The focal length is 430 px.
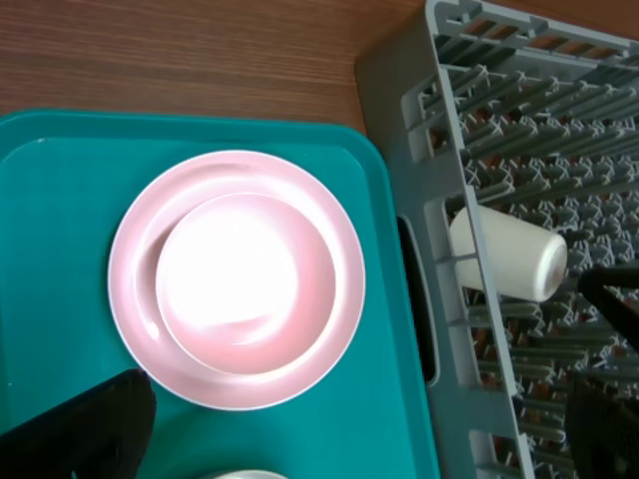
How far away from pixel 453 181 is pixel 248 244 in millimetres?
166

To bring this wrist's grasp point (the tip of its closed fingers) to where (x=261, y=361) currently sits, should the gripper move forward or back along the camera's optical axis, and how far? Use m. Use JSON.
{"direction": "forward", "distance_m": 0.220}

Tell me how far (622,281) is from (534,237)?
71 mm

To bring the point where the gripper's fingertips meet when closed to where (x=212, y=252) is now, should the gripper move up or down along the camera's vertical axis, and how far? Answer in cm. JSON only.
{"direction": "up", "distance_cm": 2.5}

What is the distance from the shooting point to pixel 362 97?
414 mm

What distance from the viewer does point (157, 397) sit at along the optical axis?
11.70 inches

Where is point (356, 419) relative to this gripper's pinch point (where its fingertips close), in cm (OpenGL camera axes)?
(2.2, -11.5, -26.0)

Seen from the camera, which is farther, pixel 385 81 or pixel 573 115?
pixel 573 115

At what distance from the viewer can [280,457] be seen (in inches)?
12.74

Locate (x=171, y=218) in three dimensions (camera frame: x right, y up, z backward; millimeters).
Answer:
(-102, 14, -311)

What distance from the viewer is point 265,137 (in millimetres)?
358

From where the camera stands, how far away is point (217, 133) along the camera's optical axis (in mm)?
340

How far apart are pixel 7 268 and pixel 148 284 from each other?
78 mm

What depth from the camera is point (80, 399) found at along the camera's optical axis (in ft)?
0.262

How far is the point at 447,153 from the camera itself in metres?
0.333

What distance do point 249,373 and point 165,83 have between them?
0.735 feet

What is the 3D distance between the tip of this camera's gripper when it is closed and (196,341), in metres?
0.228

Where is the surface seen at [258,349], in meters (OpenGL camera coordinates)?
(-0.043, -0.080, -0.321)

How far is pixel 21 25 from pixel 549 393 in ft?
1.811

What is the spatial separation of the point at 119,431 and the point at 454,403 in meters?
0.319

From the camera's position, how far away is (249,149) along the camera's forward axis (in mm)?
356

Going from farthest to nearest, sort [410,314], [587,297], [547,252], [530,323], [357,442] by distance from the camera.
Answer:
1. [530,323]
2. [410,314]
3. [357,442]
4. [547,252]
5. [587,297]

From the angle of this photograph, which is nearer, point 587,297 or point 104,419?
point 104,419

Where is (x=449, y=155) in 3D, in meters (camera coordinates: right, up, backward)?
(0.102, 0.066, -0.332)

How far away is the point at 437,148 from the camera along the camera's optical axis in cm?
35.7

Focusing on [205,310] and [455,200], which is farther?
[455,200]

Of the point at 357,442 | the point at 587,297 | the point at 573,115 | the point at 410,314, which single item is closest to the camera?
the point at 587,297
